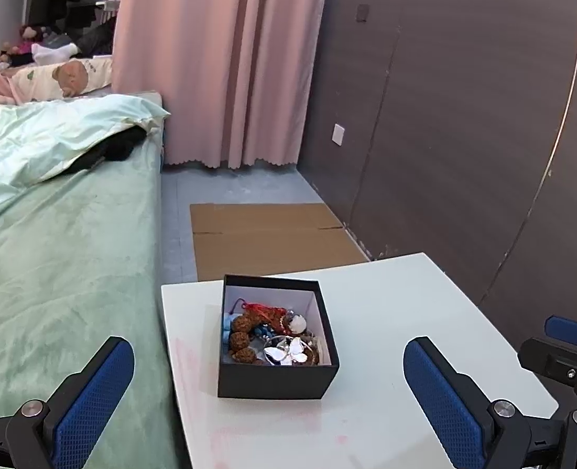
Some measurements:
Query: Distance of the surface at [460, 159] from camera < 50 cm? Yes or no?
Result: No.
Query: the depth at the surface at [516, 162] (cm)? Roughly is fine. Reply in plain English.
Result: The surface at [516, 162] appears at a camera distance of 64 cm.
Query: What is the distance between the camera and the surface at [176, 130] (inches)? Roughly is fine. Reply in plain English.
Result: The distance between the lens and the surface at [176, 130] is 60 in.
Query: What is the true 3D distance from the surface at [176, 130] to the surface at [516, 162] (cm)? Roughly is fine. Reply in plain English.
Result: As the crow flies, the surface at [176, 130] to the surface at [516, 162] is 147 cm.
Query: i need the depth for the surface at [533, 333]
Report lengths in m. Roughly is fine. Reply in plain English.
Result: The surface at [533, 333] has a depth from the camera of 0.59 m.
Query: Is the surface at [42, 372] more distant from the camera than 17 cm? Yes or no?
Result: Yes.
